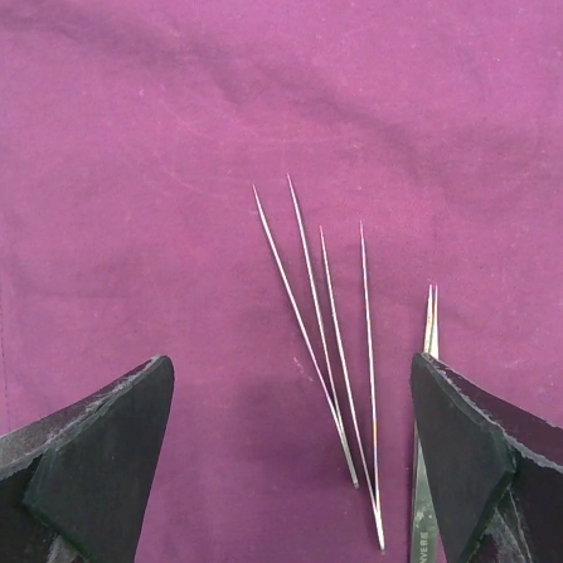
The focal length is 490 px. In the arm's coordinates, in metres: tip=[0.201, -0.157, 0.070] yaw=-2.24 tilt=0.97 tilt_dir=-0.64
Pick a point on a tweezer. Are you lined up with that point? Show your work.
Tweezer: pixel (425, 522)
Going straight down, the gripper lands at: (303, 360)
Offset right in the picture ≈ 0.047 m
Offset up in the picture ≈ -0.063 m
Picture right, in the arm's axes = (cos(yaw), sin(yaw)) = (cos(-2.24), sin(-2.24)) = (-0.620, -0.784)
Picture up, in the arm's axes = (-sin(yaw), cos(yaw)) = (0.784, -0.620)
Move = offset right * picture right + offset up * picture up = 0.047 * (-0.620, -0.784) + (-0.063) * (0.784, -0.620) = (-0.079, 0.002) m
Goal = tip + move = (0.201, -0.157) + (-0.079, 0.002) = (0.122, -0.155) m
Length of the move = sqrt((-0.079)^2 + 0.002^2) = 0.079 m
Lined up (within 0.02 m)? 0.079 >= 0.02, so no
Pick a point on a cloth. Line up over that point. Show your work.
Cloth: pixel (480, 119)
Going straight down, the gripper lands at: (303, 360)
Offset right in the picture ≈ 0.076 m
Offset up in the picture ≈ 0.104 m
Picture right, in the arm's axes = (cos(yaw), sin(yaw)) = (cos(-2.24), sin(-2.24)) = (-0.620, -0.784)
Picture up, in the arm's axes = (-sin(yaw), cos(yaw)) = (0.784, -0.620)
Move = offset right * picture right + offset up * picture up = 0.076 * (-0.620, -0.784) + 0.104 * (0.784, -0.620) = (0.034, -0.124) m
Goal = tip + move = (0.201, -0.157) + (0.034, -0.124) = (0.235, -0.281) m
Length of the move = sqrt(0.034^2 + (-0.124)^2) = 0.129 m
Lined up already (within 0.02 m)? 0.129 >= 0.02, so no
